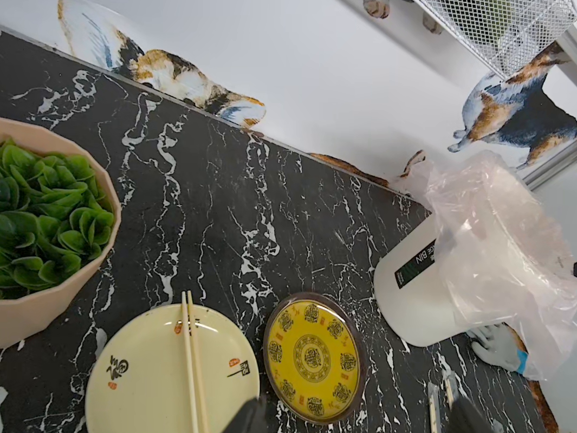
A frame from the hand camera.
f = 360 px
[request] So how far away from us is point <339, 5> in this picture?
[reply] About 52.2 cm
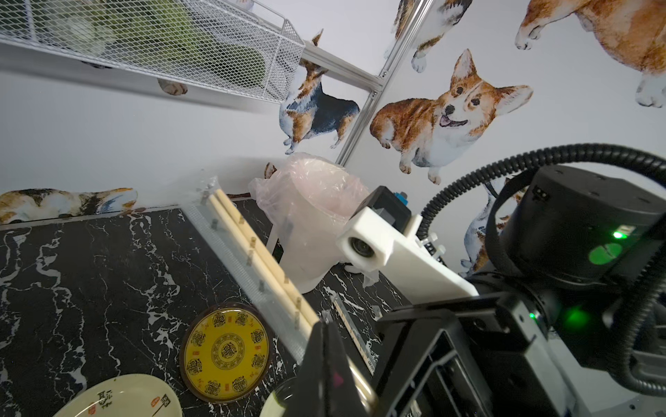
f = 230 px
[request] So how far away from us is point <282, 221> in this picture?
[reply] About 41.1 cm
